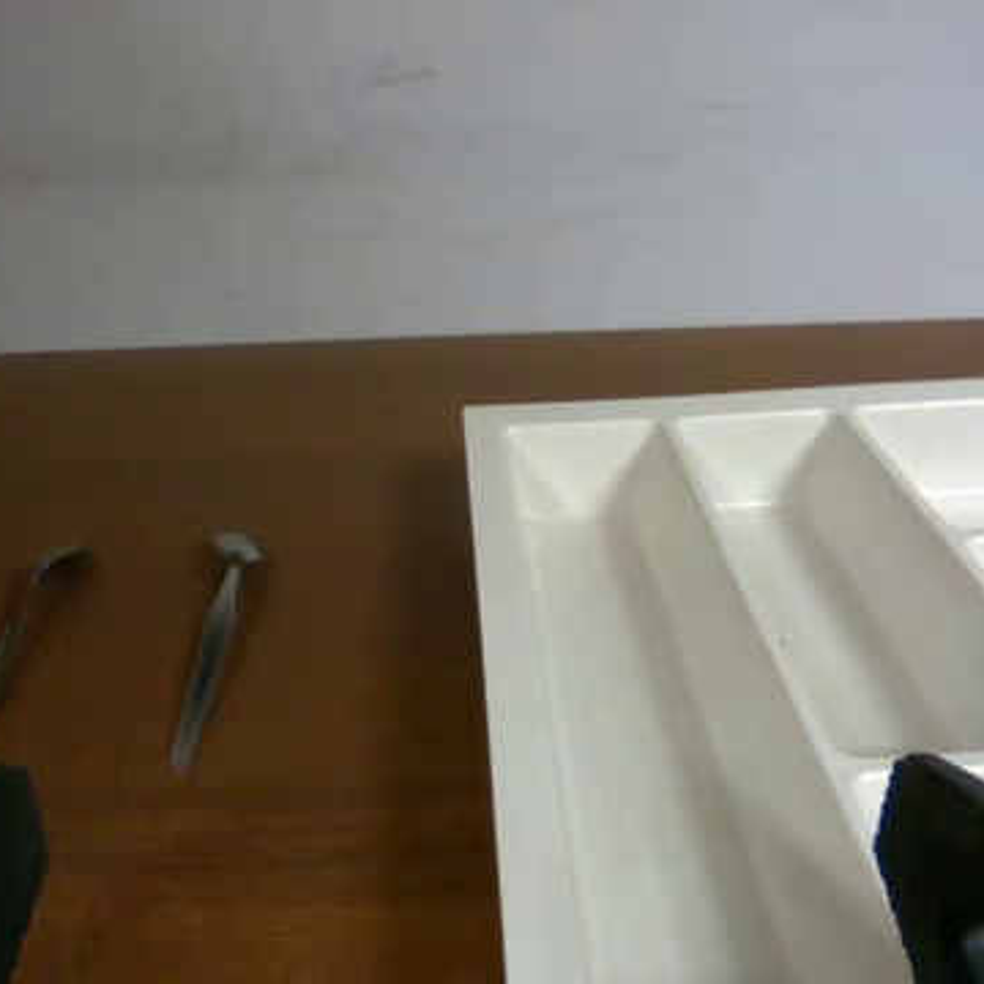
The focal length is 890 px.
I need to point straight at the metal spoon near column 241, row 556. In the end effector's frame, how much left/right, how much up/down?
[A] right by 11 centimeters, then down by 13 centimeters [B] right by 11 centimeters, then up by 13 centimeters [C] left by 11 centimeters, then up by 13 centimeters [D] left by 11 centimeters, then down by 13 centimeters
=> D
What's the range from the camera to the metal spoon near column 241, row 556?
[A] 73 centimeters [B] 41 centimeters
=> B
